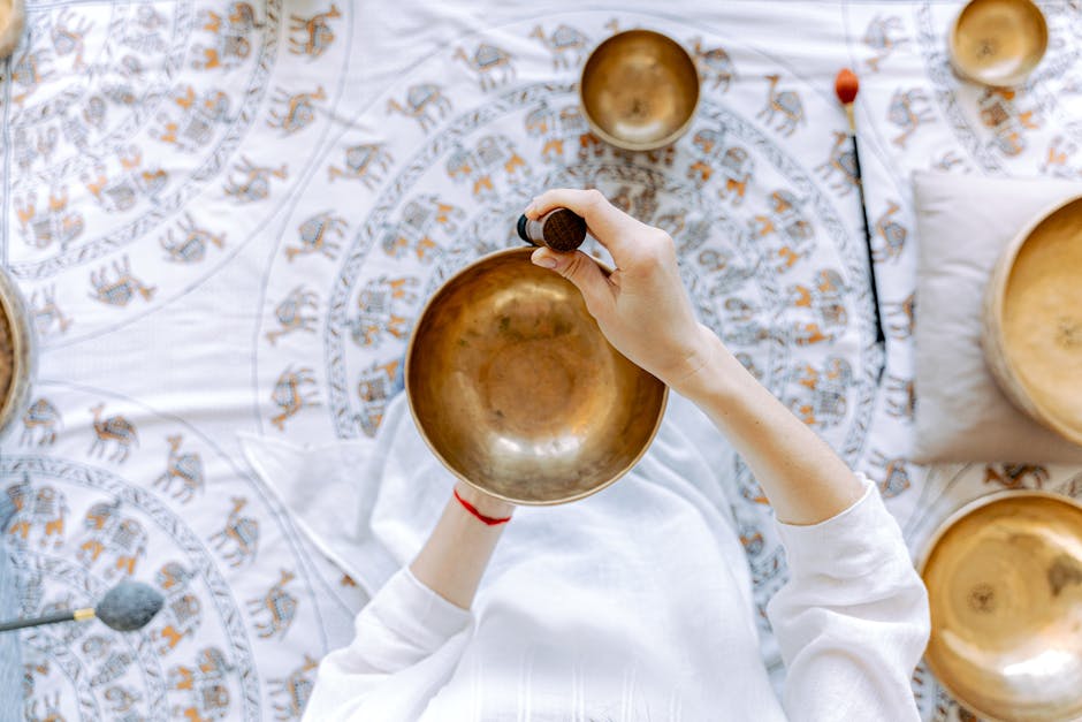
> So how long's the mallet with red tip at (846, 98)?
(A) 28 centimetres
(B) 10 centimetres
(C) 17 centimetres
(A) 28 centimetres
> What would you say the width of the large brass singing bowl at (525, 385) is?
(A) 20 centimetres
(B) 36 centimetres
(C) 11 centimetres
(A) 20 centimetres
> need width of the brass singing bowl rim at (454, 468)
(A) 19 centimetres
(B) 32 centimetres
(A) 19 centimetres
